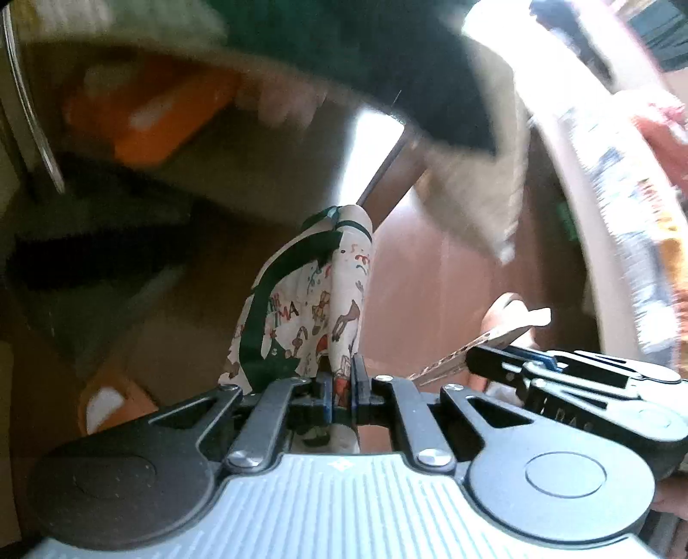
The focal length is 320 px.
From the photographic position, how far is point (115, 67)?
0.25 m

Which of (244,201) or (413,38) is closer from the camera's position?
(413,38)

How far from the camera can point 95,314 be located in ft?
1.11

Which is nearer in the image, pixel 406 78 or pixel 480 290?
pixel 406 78

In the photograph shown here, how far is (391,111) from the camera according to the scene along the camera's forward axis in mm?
193

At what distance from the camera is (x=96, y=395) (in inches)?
11.68

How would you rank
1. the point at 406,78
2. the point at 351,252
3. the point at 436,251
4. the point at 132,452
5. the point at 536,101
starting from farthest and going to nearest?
the point at 536,101, the point at 436,251, the point at 406,78, the point at 351,252, the point at 132,452

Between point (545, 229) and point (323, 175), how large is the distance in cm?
70.2

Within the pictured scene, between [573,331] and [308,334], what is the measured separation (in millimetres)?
741

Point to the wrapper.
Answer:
(495, 340)

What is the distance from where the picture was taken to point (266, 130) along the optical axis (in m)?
0.42

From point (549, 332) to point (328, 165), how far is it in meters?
0.63

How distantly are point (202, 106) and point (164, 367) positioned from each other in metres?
0.34

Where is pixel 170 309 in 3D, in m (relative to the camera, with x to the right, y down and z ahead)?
(-0.224, 0.030, 0.386)

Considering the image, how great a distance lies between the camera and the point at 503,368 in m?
0.17

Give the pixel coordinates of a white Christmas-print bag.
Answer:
(310, 301)

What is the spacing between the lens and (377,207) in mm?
342

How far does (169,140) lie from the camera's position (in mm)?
316

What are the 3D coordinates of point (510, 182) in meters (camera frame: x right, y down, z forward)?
(0.119, -0.073, 0.194)
